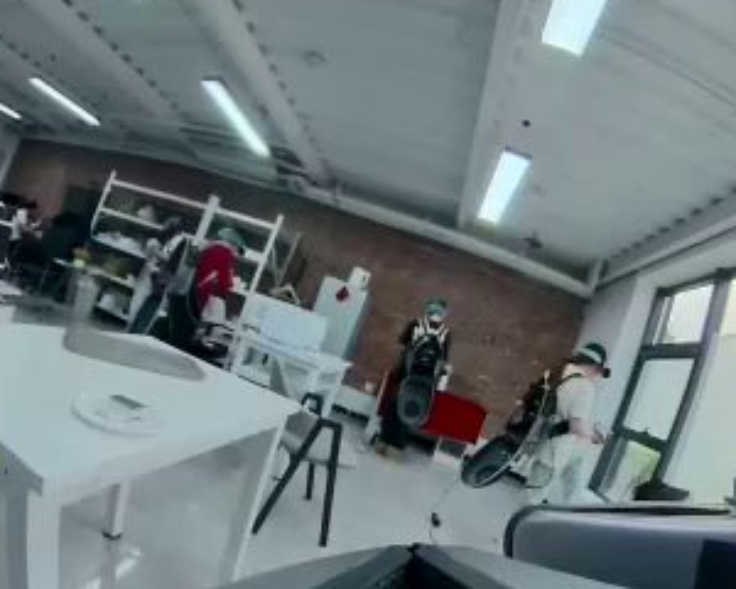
### Looking at this photo, what's the depth of point column 276, row 322? Tell me briefly.
It's about 8.1 ft away.

### whether point column 278, row 354 is farther from the viewer than point column 347, row 322
No

### How far away does point column 347, row 320 sit from the point where this was shot? Tell me briefly.
That's 13.5 ft.

### So how far is point column 347, row 322 from point column 347, row 320? Tell me briefly.
I'd say 0.1 ft.

### depth from camera for point column 371, row 484
Tell me briefly.
Point column 371, row 484 sits about 8.3 ft away.

